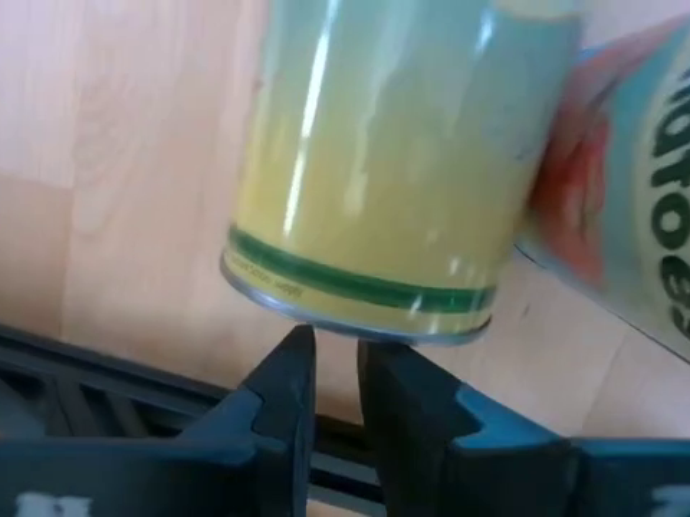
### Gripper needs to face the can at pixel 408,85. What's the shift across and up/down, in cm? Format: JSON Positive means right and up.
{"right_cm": 1.0, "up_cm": 5.7}

